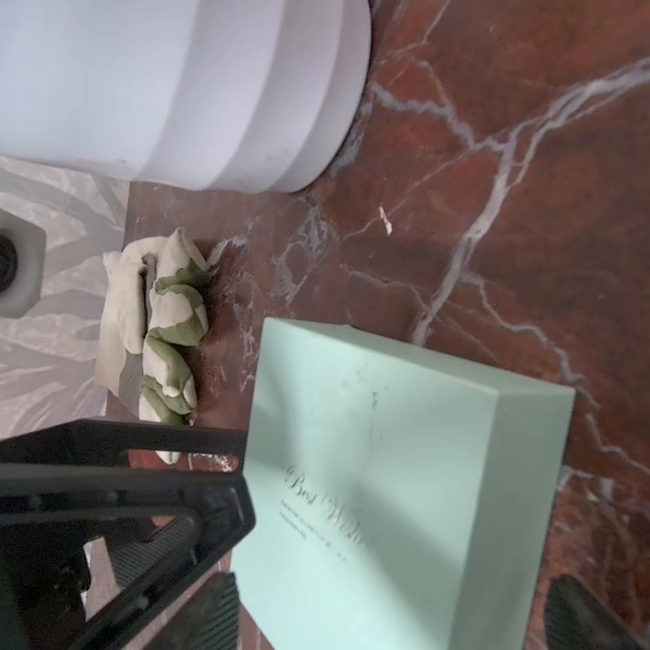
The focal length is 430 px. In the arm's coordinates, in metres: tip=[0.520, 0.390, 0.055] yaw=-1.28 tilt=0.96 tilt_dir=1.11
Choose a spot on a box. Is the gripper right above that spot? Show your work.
Box: pixel (384, 426)
Going straight down, the gripper lands at: (392, 590)
Gap right in the picture ≈ -0.001 m
Gap up in the picture ≈ 0.034 m
Picture right, in the arm's axes = (cos(yaw), sin(yaw)) = (cos(-1.28), sin(-1.28)) = (0.287, -0.958)
Picture up, in the arm's axes = (-sin(yaw), cos(yaw)) = (0.958, 0.287)
Move = gap right × picture right + gap up × picture up = -0.001 × (0.287, -0.958) + 0.034 × (0.958, 0.287) = (0.032, 0.011) m
Goal = tip + move = (0.520, 0.390) + (0.032, 0.011) = (0.552, 0.401) m
Distance to move = √(0.032² + 0.011²) = 0.034 m
Lined up (within 0.02 m)? 0.034 ≥ 0.02, so no
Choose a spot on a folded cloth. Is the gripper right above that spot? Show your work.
Folded cloth: pixel (161, 334)
Going straight down, the gripper lands at: (392, 590)
Gap right in the picture ≈ -0.249 m
Gap up in the picture ≈ 0.085 m
Picture right, in the arm's axes = (cos(yaw), sin(yaw)) = (cos(-1.28), sin(-1.28)) = (0.287, -0.958)
Picture up, in the arm's axes = (-sin(yaw), cos(yaw)) = (0.958, 0.287)
Move = gap right × picture right + gap up × picture up = -0.249 × (0.287, -0.958) + 0.085 × (0.958, 0.287) = (0.010, 0.263) m
Goal = tip + move = (0.520, 0.390) + (0.010, 0.263) = (0.530, 0.653) m
Distance to move = √(0.010² + 0.263²) = 0.263 m
Lined up (within 0.02 m)? 0.263 ≥ 0.02, so no
